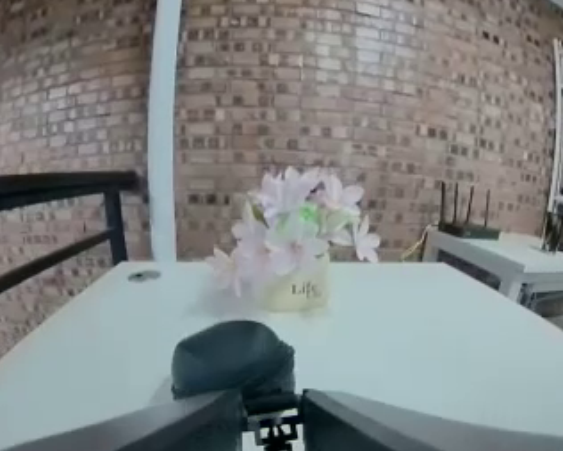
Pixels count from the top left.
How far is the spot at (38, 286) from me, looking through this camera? 1.139 metres
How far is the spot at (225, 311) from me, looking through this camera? 0.368 metres
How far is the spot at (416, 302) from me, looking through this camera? 0.420 metres
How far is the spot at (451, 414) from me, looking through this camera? 0.190 metres
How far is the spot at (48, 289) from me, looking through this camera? 1.149 metres
